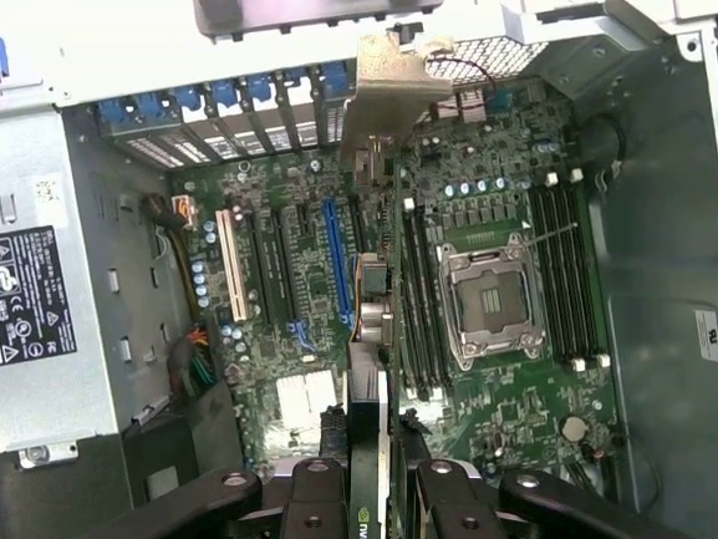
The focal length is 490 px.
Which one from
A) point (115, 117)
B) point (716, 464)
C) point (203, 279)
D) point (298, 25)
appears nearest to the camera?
point (115, 117)

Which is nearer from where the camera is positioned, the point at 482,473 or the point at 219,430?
the point at 219,430

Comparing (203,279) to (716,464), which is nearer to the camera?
(716,464)

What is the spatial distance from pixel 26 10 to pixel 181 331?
0.295m

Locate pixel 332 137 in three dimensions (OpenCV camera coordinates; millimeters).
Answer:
(-20, -99, 369)

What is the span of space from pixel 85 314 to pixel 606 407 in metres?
0.388

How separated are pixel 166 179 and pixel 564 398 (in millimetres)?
363

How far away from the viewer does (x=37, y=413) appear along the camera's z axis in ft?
0.776

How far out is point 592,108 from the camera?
1.196 feet

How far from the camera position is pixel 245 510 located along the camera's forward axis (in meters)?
0.096

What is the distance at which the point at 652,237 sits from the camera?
0.329 meters

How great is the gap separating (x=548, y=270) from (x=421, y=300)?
106 mm

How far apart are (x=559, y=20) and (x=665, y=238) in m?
0.153

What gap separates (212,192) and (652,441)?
1.261 ft

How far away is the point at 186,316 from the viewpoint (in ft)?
1.216

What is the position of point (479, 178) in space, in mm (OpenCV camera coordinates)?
(96, -73, 395)

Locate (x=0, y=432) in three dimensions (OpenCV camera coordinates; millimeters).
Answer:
(-178, 81, 236)

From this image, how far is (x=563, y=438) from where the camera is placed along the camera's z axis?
1.314 feet

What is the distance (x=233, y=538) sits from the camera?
0.094 m

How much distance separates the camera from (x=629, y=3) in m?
0.251

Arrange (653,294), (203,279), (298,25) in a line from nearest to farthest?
(653,294) < (203,279) < (298,25)

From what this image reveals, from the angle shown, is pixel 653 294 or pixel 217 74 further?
pixel 653 294

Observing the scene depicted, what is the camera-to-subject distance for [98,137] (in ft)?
0.897
